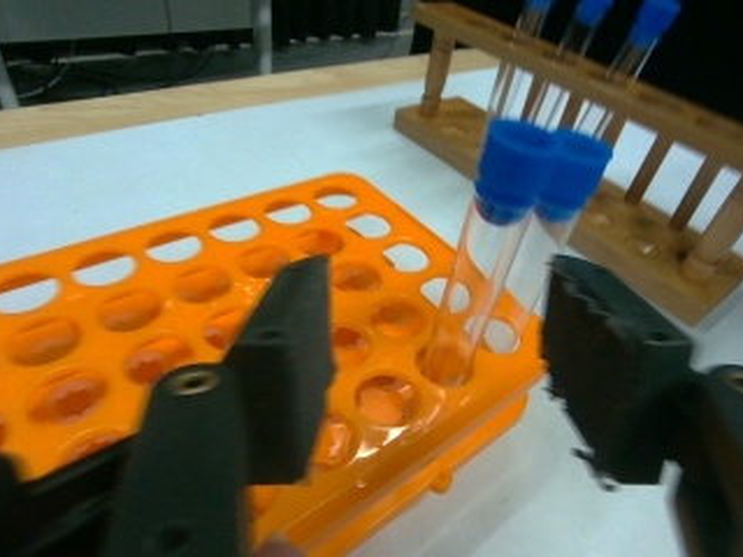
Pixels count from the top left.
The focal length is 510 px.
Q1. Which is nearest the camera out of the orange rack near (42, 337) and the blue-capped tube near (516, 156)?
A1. the blue-capped tube

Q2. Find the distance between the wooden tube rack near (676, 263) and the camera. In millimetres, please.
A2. 269mm

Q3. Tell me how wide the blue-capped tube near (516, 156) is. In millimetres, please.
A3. 14mm

